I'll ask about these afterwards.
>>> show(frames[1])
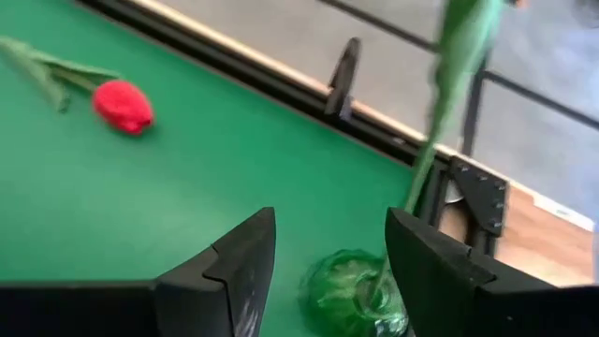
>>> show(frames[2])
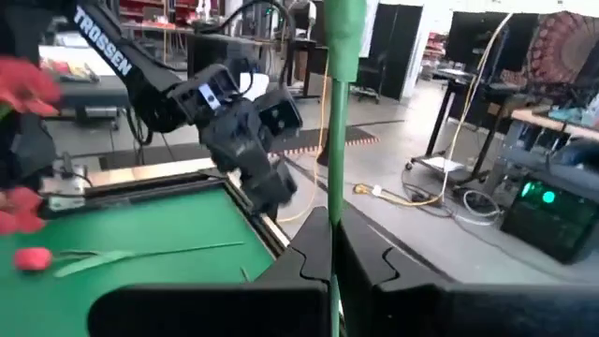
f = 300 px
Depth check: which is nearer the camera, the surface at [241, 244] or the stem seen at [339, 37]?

The stem seen at [339, 37]

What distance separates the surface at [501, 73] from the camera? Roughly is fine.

2491 millimeters

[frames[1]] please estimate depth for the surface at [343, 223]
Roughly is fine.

262 millimeters

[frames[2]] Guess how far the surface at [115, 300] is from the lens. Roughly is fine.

34 millimeters

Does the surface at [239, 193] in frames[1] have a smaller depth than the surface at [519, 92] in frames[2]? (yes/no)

Yes

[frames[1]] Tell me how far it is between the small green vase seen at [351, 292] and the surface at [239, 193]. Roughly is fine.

118 millimeters

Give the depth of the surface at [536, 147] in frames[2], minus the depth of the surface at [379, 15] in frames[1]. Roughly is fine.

803 millimeters

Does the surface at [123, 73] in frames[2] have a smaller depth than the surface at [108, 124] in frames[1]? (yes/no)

No

